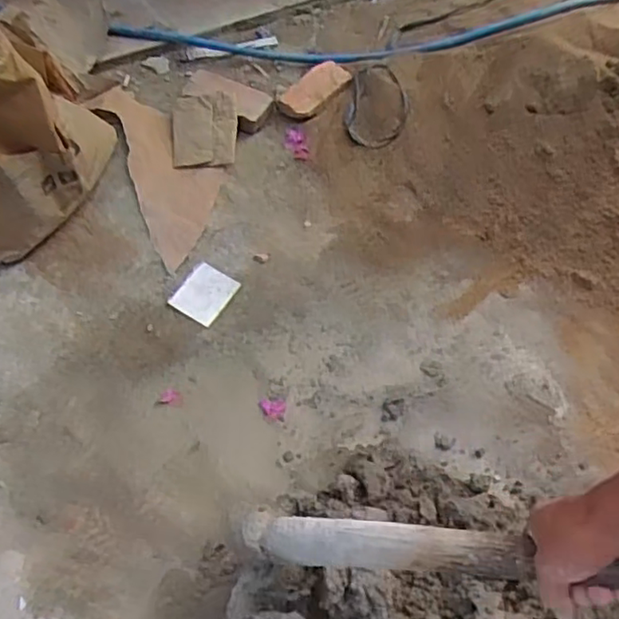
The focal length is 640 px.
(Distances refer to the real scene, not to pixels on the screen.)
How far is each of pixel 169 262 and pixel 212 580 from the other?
0.559 meters

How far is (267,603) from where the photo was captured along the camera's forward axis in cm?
68.4

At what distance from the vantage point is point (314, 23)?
1464 mm

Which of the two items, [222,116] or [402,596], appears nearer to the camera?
[402,596]

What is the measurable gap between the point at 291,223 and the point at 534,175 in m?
0.462

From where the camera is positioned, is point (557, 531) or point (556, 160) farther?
point (556, 160)

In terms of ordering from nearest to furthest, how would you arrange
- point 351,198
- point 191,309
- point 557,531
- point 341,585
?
1. point 557,531
2. point 341,585
3. point 191,309
4. point 351,198

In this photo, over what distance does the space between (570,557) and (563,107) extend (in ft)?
3.146

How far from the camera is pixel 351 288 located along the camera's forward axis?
3.837 ft

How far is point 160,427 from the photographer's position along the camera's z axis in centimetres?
98.9

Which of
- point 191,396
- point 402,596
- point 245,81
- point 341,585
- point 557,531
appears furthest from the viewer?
point 245,81

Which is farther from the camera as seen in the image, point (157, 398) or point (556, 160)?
point (556, 160)

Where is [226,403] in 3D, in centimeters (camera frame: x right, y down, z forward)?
(-13.0, 14.8, 101.0)

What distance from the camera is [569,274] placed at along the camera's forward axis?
113.3 cm

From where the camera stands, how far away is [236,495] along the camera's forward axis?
914mm

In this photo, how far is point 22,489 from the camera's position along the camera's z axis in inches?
36.24

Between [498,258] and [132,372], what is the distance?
67.9 centimetres

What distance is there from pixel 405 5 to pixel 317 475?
1.101 meters

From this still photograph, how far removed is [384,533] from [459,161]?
84.9 centimetres

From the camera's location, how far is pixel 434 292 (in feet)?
3.747

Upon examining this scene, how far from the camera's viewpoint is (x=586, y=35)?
49.39 inches

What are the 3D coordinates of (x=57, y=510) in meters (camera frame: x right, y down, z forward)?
(-0.355, 0.282, 0.902)

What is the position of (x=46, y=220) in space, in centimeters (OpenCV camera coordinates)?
(-44.6, -15.1, 108.8)
